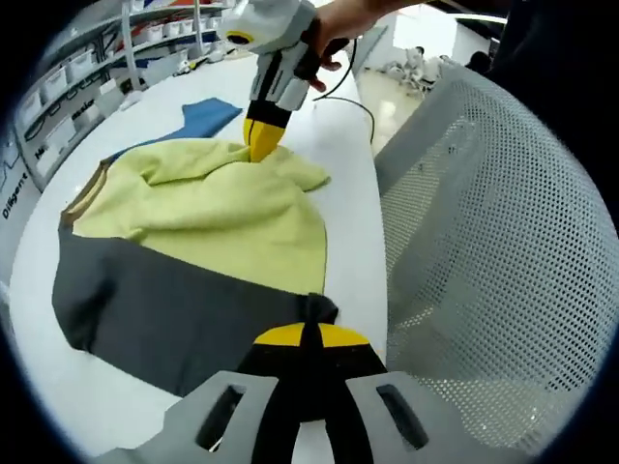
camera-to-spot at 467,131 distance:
134 mm.
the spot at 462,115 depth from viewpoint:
135 mm.
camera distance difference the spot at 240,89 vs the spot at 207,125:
127 mm.
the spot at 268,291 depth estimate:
138 mm.
